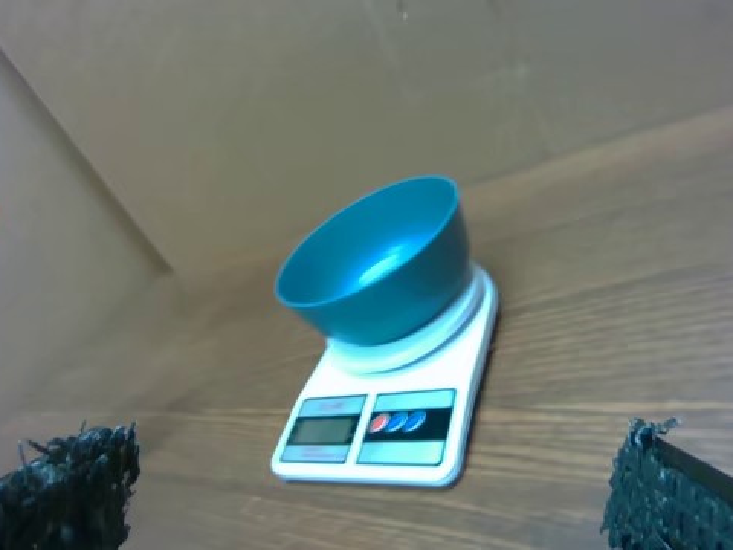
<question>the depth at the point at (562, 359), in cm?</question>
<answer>about 33.0 cm</answer>
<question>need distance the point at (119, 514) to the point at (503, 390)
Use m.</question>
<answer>about 0.283 m</answer>
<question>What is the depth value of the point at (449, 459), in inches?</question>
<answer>about 11.6 in</answer>
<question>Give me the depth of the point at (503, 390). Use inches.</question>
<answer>about 13.2 in</answer>
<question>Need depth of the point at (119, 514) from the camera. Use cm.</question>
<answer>about 9.2 cm</answer>
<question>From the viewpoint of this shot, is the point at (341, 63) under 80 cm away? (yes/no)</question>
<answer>yes</answer>
